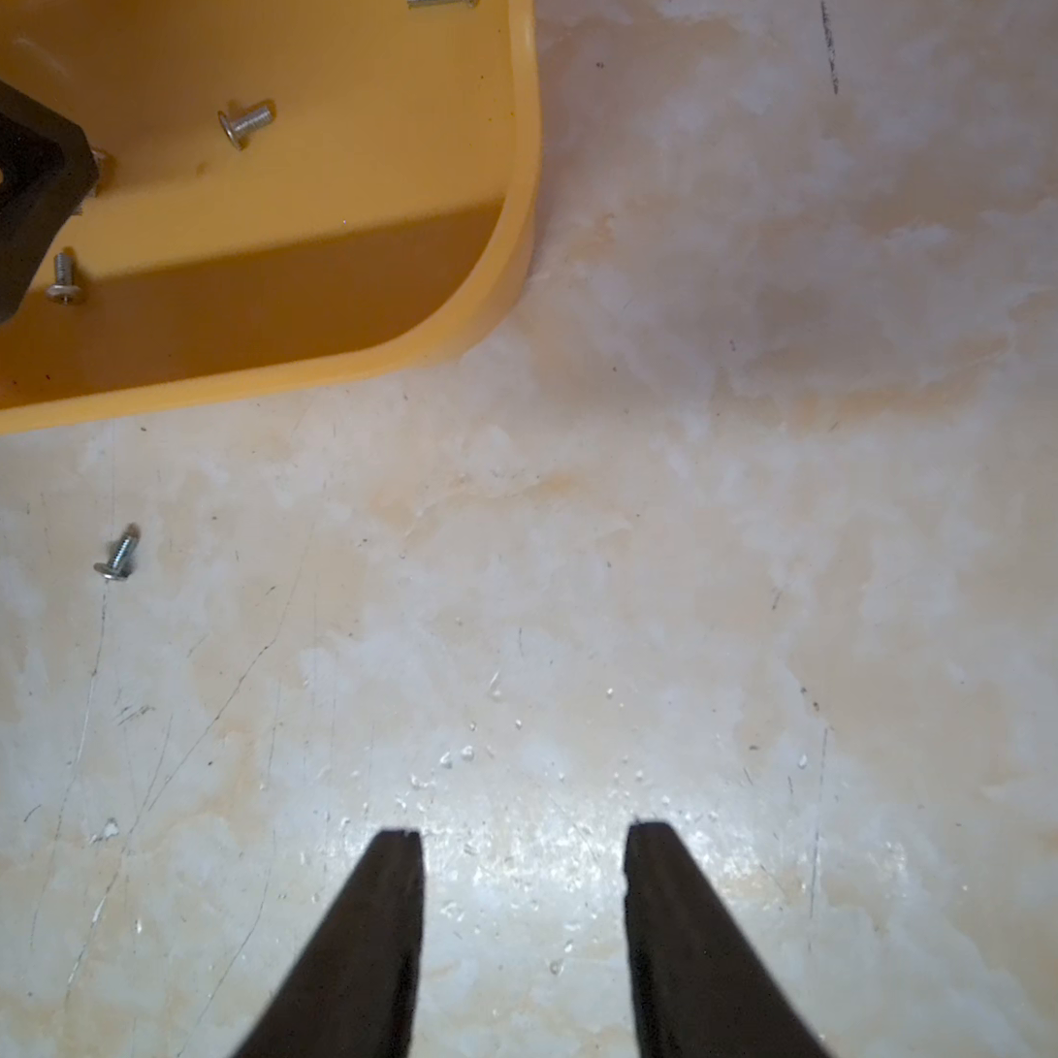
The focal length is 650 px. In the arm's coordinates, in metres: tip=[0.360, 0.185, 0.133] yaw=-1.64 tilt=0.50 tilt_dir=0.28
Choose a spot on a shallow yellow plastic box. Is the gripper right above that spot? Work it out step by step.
Shallow yellow plastic box: pixel (325, 256)
Spot straight below the gripper: (584, 676)
Error right in the picture ≈ -0.086 m
Error up in the picture ≈ 0.130 m
Picture right, in the arm's axes = (cos(yaw), sin(yaw)) = (cos(-1.64), sin(-1.64)) = (-0.069, -0.998)
Picture up, in the arm's axes = (-sin(yaw), cos(yaw)) = (0.998, -0.069)
Move = error right × picture right + error up × picture up = -0.086 × (-0.069, -0.998) + 0.130 × (0.998, -0.069) = (0.136, 0.077) m
Target = tip + move = (0.360, 0.185) + (0.136, 0.077) = (0.496, 0.262) m
Length of the move = √(0.136² + 0.077²) = 0.156 m
Lined up (within 0.02 m)? 0.156 ≥ 0.02, so no
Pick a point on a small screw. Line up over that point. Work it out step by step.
Small screw: pixel (117, 567)
Spot straight below the gripper: (584, 676)
Error right in the picture ≈ -0.174 m
Error up in the picture ≈ 0.031 m
Picture right, in the arm's axes = (cos(yaw), sin(yaw)) = (cos(-1.64), sin(-1.64)) = (-0.069, -0.998)
Picture up, in the arm's axes = (-sin(yaw), cos(yaw)) = (0.998, -0.069)
Move = error right × picture right + error up × picture up = -0.174 × (-0.069, -0.998) + 0.031 × (0.998, -0.069) = (0.043, 0.172) m
Target = tip + move = (0.360, 0.185) + (0.043, 0.172) = (0.403, 0.357) m
Length of the move = √(0.043² + 0.172²) = 0.177 m
Lined up to begin with (within 0.02 m)? 0.177 ≥ 0.02, so no
